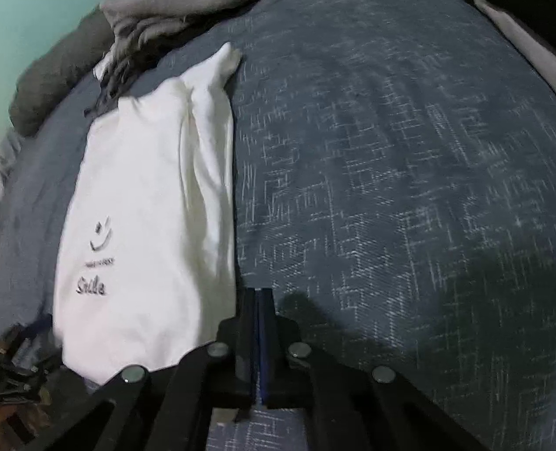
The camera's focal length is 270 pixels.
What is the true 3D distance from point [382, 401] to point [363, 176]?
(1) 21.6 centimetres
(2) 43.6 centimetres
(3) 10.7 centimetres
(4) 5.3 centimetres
(3) 10.7 centimetres
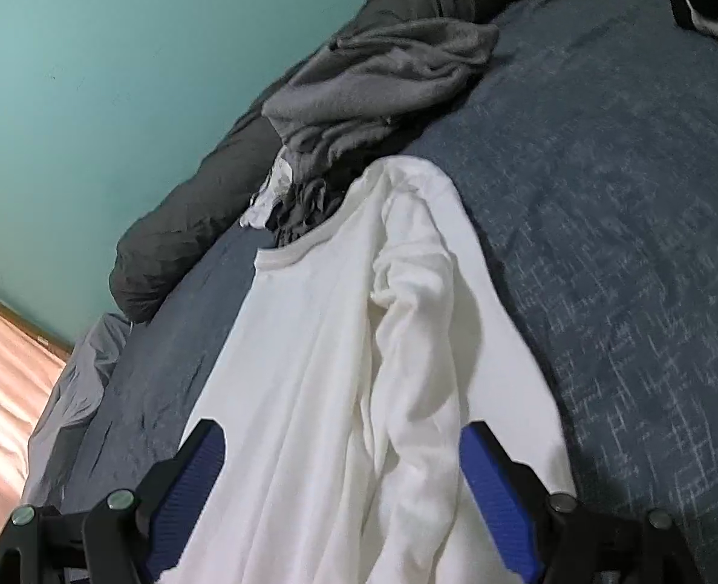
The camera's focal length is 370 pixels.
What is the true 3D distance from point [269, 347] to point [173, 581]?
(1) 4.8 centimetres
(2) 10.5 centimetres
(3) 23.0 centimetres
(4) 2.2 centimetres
(3) 23.0 centimetres
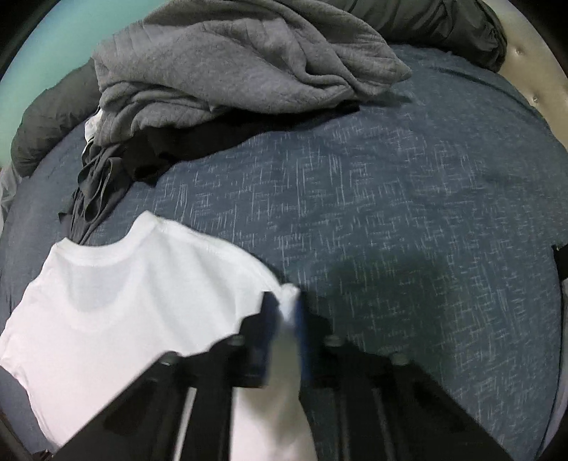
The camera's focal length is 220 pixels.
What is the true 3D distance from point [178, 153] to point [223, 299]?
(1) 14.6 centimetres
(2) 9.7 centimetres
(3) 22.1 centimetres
(1) 14.6 centimetres
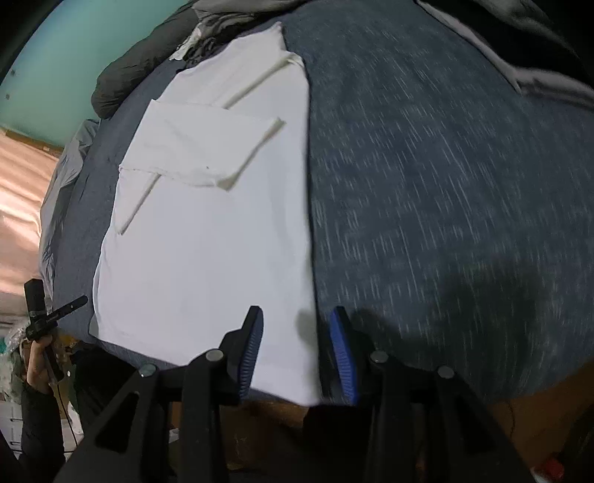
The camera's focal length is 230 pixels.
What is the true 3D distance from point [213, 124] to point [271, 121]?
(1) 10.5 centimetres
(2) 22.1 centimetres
(1) 10.5 centimetres
